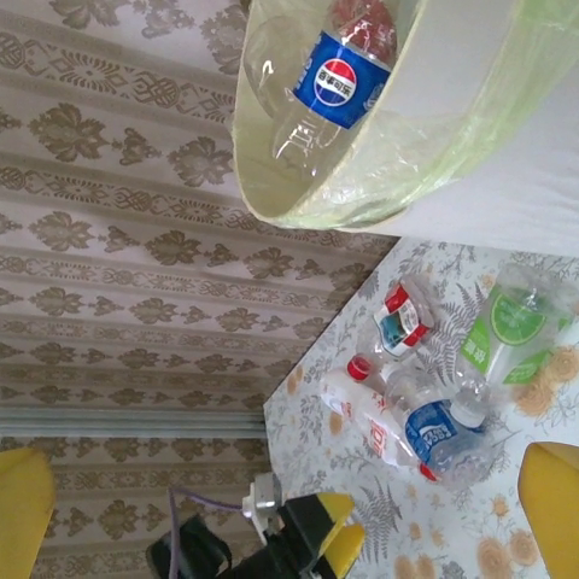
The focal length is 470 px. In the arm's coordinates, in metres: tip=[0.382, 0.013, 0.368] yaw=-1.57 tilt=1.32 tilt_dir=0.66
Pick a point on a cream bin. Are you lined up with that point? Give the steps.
Cream bin: at (567, 158)
Spot straight below the gripper: right of the image
Offset right in the image ≈ -0.022 m
Offset up in the image ≈ 0.147 m
Image right, in the arm's axes = (cos(yaw), sin(yaw)) = (cos(-1.57), sin(-1.57)) = (0.001, -1.000)
Image up, in the arm's axes = (-sin(yaw), cos(yaw)) = (1.000, 0.001)
Move = offset right × image right + offset up × image up = -0.022 × (0.001, -1.000) + 0.147 × (1.000, 0.001) = (0.147, 0.022) m
New position = tip + move = (0.382, 0.013) + (0.147, 0.022) = (0.529, 0.035) m
Distance to move = √(0.147² + 0.022²) = 0.149 m
Lined up (within 0.02 m)? 0.149 ≥ 0.02, so no
